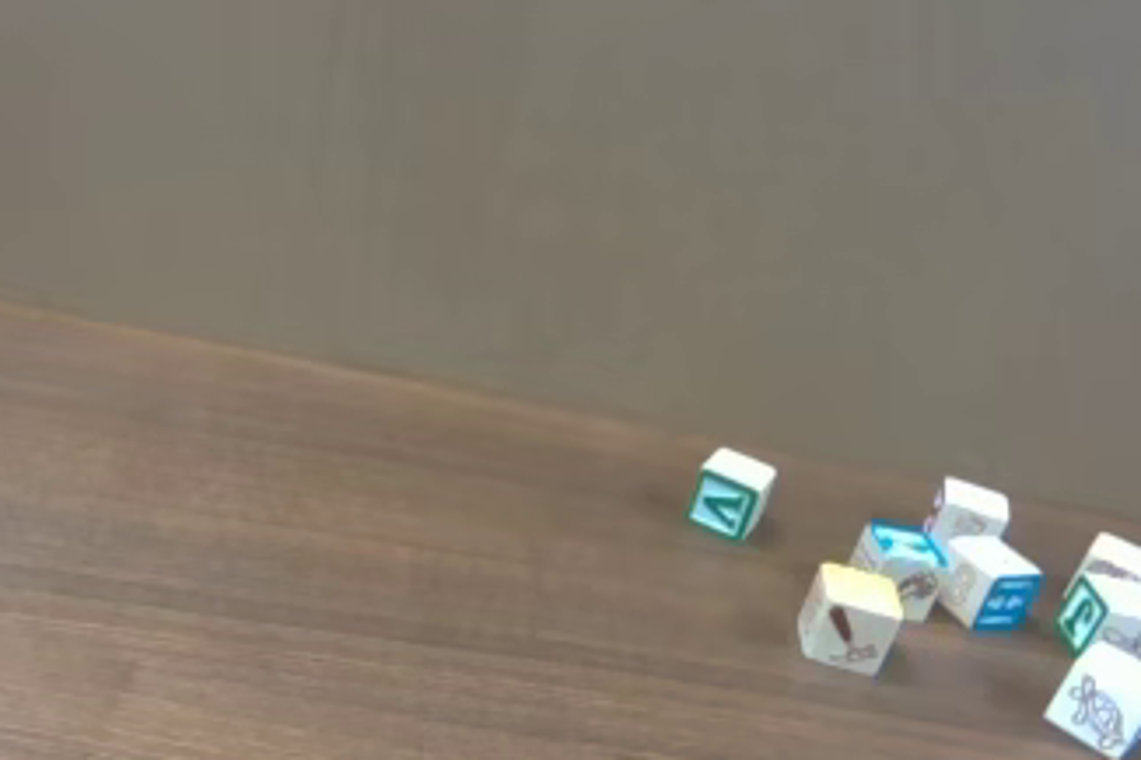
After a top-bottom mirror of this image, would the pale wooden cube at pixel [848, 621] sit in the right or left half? right
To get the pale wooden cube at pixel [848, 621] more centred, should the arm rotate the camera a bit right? yes
